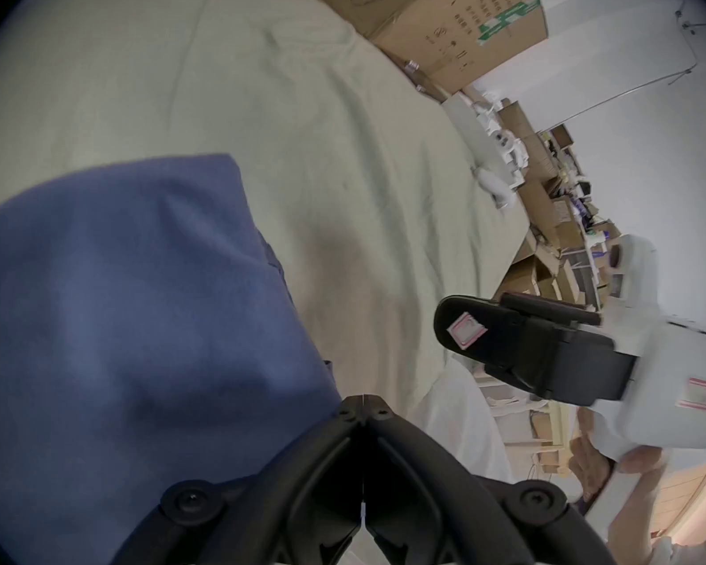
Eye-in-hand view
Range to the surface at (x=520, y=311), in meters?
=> Roughly 0.12 m from the viewpoint.
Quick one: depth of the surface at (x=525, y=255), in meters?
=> Approximately 0.94 m.
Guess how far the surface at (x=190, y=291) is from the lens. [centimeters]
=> It's 11 cm away.
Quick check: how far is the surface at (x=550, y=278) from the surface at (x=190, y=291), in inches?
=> roughly 50 in
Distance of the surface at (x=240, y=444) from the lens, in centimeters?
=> It's 10 cm away.
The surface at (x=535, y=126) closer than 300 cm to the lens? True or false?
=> true
